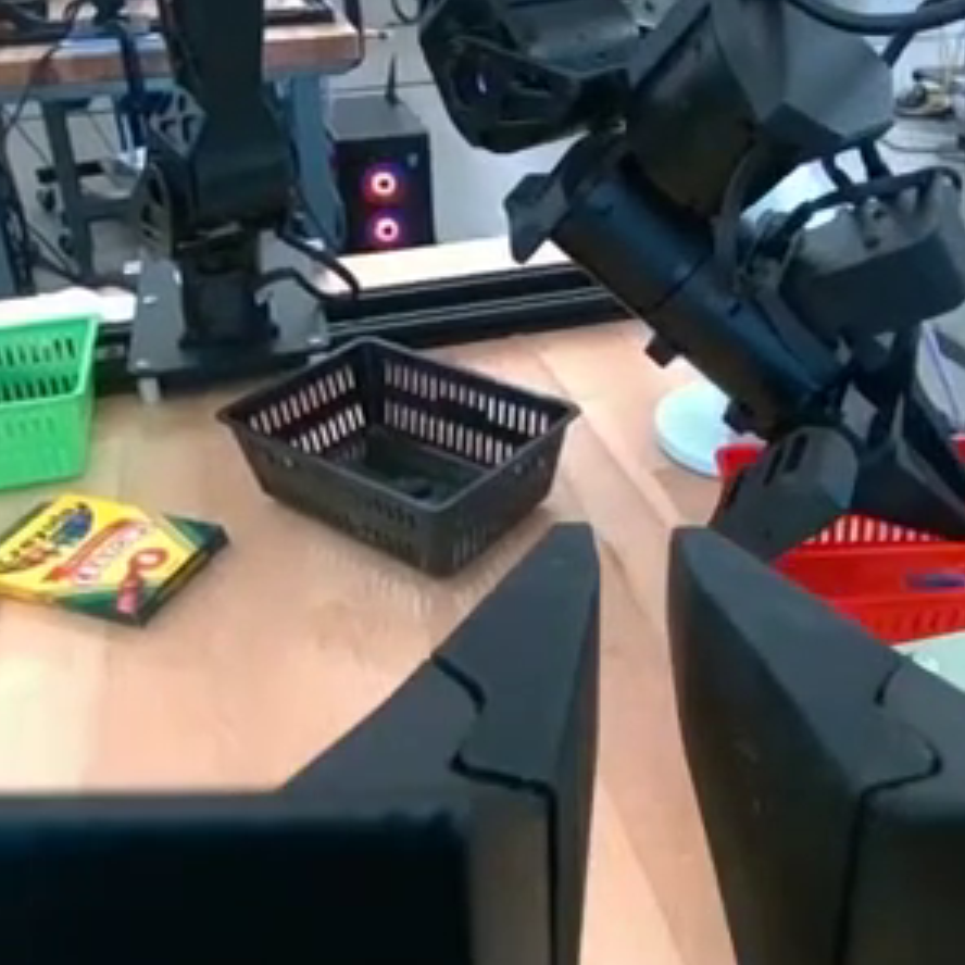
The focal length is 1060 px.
**Direction in the image for moving the green bin near <1, 409> to the yellow crayon box near <96, 559>? Answer up or down.**
down

**At a 0.3 metres opening, is the black basket near <399, 445> narrow enough for the gripper fingers?**
yep

**one word, left or right: which side of the yellow crayon box near <96, 559> is the black basket near <399, 445> on in the picture?**
right

**Compared to the green bin near <1, 409>, is the black basket near <399, 445> more to the left or to the right in this photo?**
right

